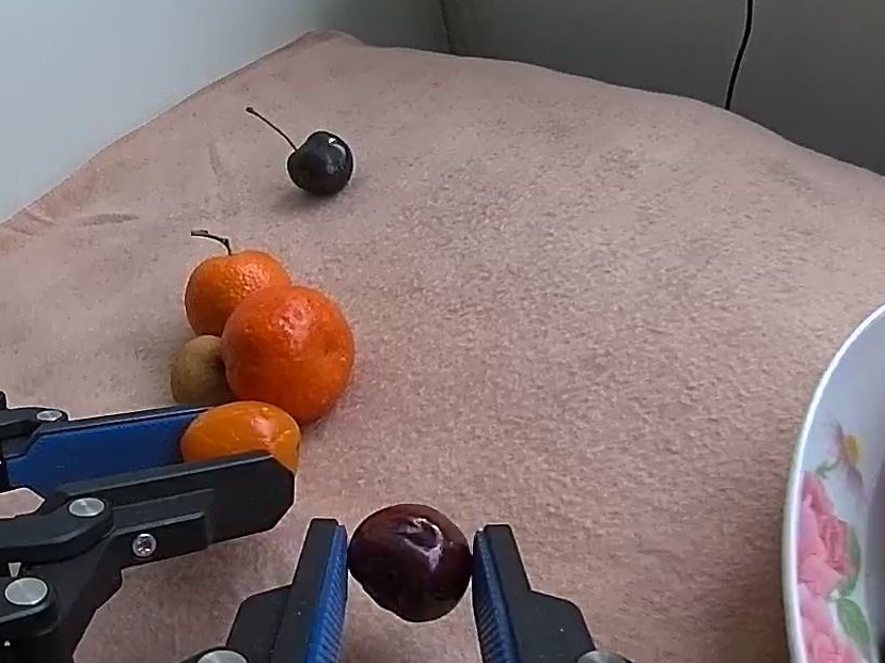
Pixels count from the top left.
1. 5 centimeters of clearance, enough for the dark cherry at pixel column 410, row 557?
yes
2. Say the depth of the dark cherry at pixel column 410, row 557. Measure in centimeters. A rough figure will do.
around 12 centimeters
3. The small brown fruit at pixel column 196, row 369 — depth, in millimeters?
around 195 millimeters
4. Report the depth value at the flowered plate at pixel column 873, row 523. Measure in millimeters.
around 118 millimeters
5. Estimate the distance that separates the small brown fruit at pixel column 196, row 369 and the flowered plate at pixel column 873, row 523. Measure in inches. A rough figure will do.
around 7 inches
